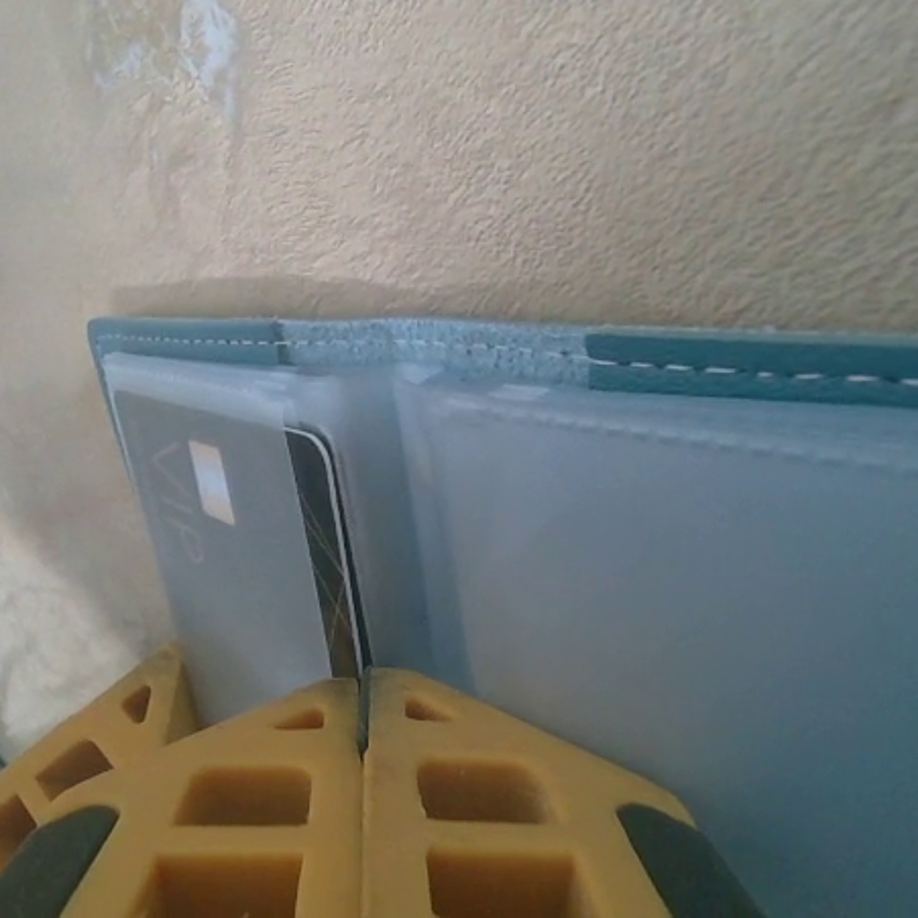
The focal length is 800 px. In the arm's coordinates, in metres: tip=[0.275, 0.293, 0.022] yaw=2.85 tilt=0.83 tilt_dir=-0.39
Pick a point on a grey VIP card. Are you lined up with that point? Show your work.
Grey VIP card: at (214, 552)
Spot straight below the gripper: (443, 666)
Offset right in the picture ≈ -0.032 m
Offset up in the picture ≈ 0.007 m
Picture right, in the arm's axes = (cos(yaw), sin(yaw)) = (cos(2.85), sin(2.85)) = (-0.958, 0.287)
Picture up, in the arm's axes = (-sin(yaw), cos(yaw)) = (-0.287, -0.958)
Move = offset right × picture right + offset up × picture up = -0.032 × (-0.958, 0.287) + 0.007 × (-0.287, -0.958) = (0.029, -0.016) m
Goal = tip + move = (0.275, 0.293) + (0.029, -0.016) = (0.304, 0.277) m
Length of the move = √(0.029² + (-0.016)²) = 0.033 m
Lined up (within 0.02 m)? 0.033 ≥ 0.02, so no
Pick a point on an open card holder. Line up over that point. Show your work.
Open card holder: at (776, 361)
Spot straight below the gripper: (443, 666)
Offset right in the picture ≈ 0.033 m
Offset up in the picture ≈ 0.049 m
Picture right, in the arm's axes = (cos(yaw), sin(yaw)) = (cos(2.85), sin(2.85)) = (-0.958, 0.287)
Picture up, in the arm's axes = (-sin(yaw), cos(yaw)) = (-0.287, -0.958)
Move = offset right × picture right + offset up × picture up = 0.033 × (-0.958, 0.287) + 0.049 × (-0.287, -0.958) = (-0.046, -0.037) m
Goal = tip + move = (0.275, 0.293) + (-0.046, -0.037) = (0.229, 0.256) m
Length of the move = √((-0.046)² + (-0.037)²) = 0.059 m
Already lined up (within 0.02 m)? 0.059 ≥ 0.02, so no
